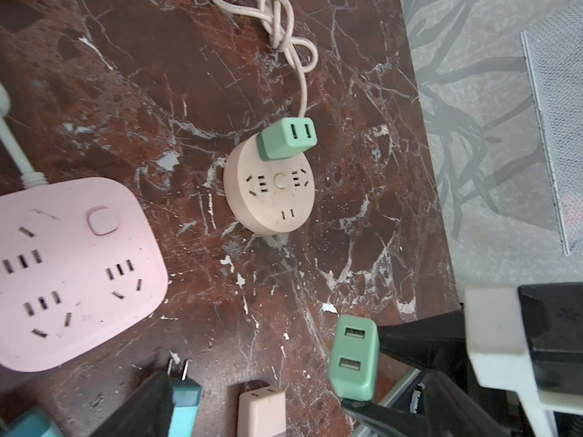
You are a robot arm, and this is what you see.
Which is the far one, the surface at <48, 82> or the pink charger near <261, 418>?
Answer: pink charger near <261, 418>
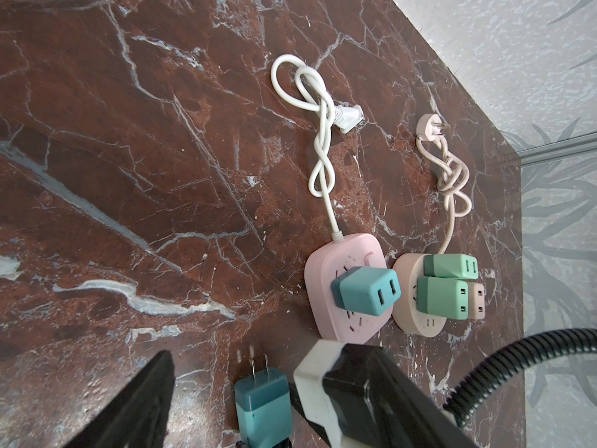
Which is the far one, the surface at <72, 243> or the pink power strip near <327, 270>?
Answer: pink power strip near <327, 270>
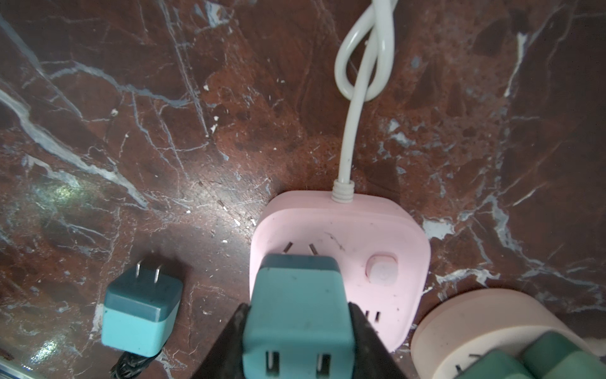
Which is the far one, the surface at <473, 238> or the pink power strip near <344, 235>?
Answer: surface at <473, 238>
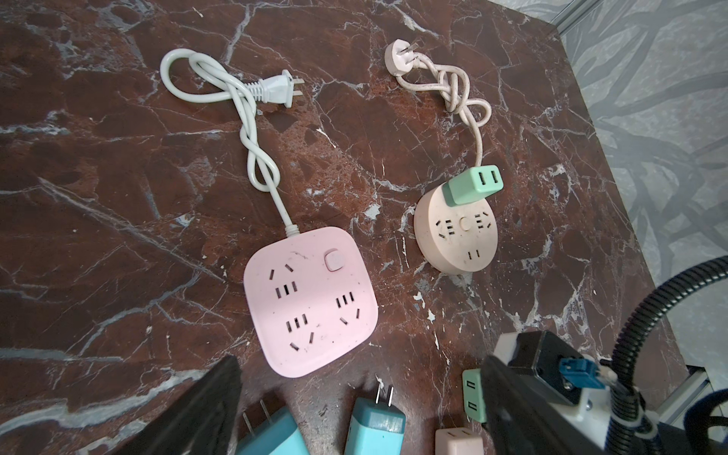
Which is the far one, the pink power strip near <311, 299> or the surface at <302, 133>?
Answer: surface at <302, 133>
